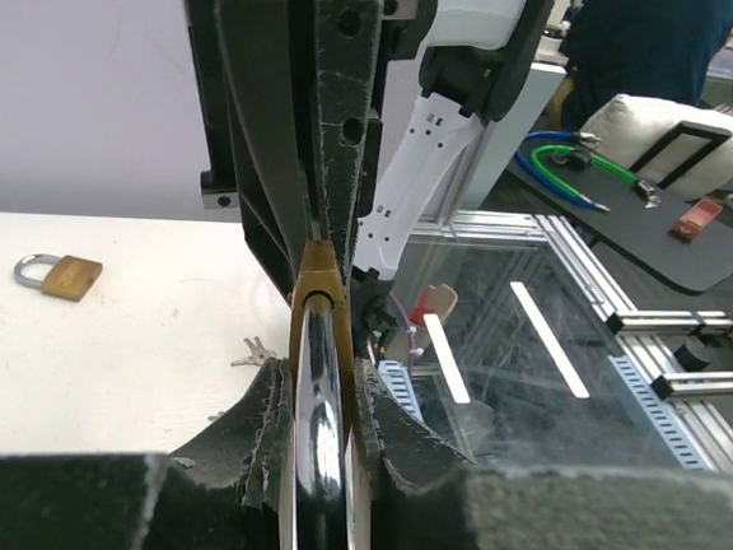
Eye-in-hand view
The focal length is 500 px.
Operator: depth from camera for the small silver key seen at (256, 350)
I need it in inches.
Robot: 24.8
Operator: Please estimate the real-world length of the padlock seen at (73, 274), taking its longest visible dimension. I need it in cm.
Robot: 10.9
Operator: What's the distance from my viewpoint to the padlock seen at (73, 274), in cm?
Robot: 64.8
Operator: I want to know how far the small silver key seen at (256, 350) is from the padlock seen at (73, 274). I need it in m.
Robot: 0.262
